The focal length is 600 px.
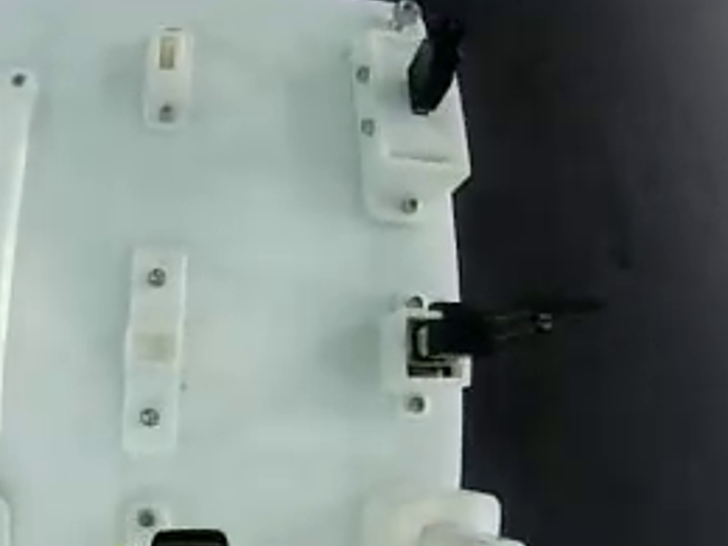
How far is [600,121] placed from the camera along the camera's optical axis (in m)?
0.24

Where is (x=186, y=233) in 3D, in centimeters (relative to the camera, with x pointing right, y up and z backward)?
(-5.3, 1.2, -17.2)

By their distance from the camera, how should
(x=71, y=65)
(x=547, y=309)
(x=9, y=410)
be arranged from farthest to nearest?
(x=547, y=309) → (x=71, y=65) → (x=9, y=410)

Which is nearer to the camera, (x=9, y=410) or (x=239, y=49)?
(x=9, y=410)

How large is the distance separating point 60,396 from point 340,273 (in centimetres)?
9.1

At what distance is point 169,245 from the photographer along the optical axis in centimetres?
17.0

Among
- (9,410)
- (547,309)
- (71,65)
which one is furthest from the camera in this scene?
(547,309)

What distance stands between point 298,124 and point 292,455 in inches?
4.12

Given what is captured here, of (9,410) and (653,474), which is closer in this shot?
(9,410)

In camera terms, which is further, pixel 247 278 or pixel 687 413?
pixel 687 413

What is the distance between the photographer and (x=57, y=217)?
162mm

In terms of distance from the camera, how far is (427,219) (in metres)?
0.19

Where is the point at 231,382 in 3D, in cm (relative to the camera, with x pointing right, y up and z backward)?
(-3.8, -3.1, -16.5)

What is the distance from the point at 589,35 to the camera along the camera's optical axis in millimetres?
257

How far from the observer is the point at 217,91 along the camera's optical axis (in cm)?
18.7

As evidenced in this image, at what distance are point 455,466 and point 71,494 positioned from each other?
0.12 metres

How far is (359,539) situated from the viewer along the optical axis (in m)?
0.16

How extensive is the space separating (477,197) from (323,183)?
0.06 metres

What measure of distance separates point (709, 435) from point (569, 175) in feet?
0.41

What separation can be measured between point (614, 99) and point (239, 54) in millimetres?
168

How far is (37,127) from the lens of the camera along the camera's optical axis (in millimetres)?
167

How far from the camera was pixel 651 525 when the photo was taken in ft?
0.67

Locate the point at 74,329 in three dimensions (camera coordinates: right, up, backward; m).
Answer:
(-0.083, -0.015, -0.155)
